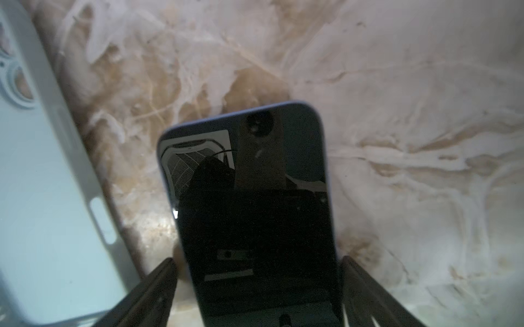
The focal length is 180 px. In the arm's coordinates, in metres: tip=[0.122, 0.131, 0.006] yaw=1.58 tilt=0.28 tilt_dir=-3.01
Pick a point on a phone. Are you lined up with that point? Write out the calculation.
Phone: at (282, 290)
Spot straight below the gripper: (256, 267)
Gap right in the picture: about 0.013 m
Gap up in the picture: about -0.006 m
Picture right, in the arm's axes = (cos(yaw), sin(yaw)) = (cos(1.58), sin(1.58)) = (-0.009, 1.000)
Picture up, in the arm's axes = (-sin(yaw), cos(yaw)) = (-1.000, -0.009)
Move = gap right * picture right + gap up * picture up = 0.013 * (-0.009, 1.000) + (-0.006) * (-1.000, -0.009) = (0.006, 0.013) m
Target = tip + move = (0.122, 0.131) + (0.006, 0.013) = (0.128, 0.144) m
Distance to move = sqrt(0.006^2 + 0.013^2) = 0.014 m
Lined up (within 0.02 m)? 0.014 < 0.02, so yes
